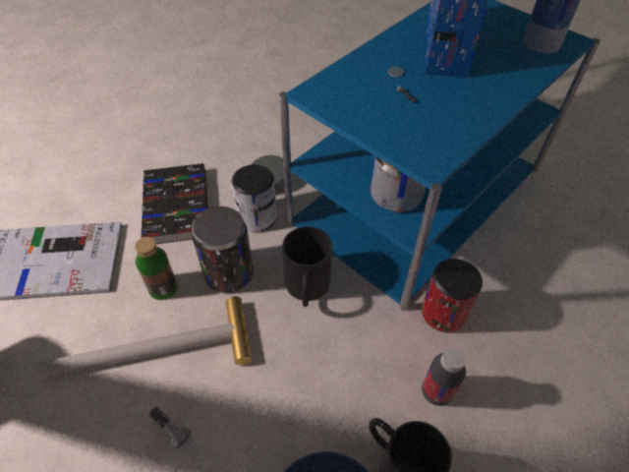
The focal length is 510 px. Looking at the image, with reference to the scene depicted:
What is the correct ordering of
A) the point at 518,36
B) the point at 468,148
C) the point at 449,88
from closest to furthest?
the point at 468,148
the point at 449,88
the point at 518,36

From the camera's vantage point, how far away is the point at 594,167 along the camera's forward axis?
1.07 m

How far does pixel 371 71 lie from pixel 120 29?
35.95 inches

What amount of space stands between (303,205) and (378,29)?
26.02 inches

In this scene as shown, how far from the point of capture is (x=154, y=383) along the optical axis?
780 mm

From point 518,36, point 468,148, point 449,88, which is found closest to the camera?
point 468,148

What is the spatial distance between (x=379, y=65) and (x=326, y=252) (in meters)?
0.31

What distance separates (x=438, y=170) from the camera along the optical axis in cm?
65.0

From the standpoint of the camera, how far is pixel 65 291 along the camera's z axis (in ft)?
2.84

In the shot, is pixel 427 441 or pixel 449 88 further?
pixel 449 88

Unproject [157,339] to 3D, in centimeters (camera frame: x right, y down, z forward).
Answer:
(-24.3, 16.1, 79.8)

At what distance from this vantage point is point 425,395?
2.509 feet

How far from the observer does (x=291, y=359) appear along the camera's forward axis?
80.5 cm

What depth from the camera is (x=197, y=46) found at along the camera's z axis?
4.396ft

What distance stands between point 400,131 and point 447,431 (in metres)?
0.43

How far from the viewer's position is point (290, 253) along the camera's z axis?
86.7 cm

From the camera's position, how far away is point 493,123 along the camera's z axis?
70.7cm

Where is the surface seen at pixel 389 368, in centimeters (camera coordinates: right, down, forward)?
(11.6, 20.5, 79.7)

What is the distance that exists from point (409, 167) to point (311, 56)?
0.77m

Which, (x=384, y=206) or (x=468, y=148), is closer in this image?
(x=468, y=148)

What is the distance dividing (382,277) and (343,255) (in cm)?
8.2

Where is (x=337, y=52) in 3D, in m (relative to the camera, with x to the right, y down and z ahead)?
(0.059, -0.472, 1.325)
